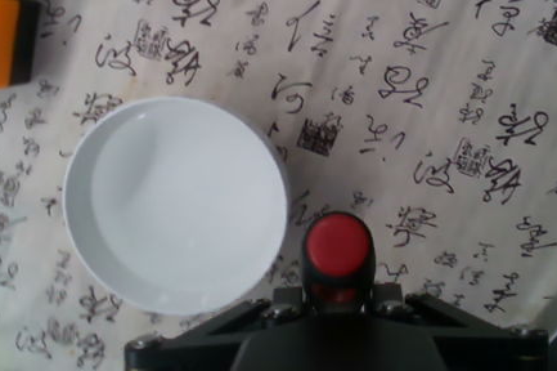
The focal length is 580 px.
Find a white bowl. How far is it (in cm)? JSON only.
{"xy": [176, 199], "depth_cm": 52.5}
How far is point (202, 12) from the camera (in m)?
0.513
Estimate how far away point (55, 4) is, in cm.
51.8
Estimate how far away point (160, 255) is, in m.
0.520
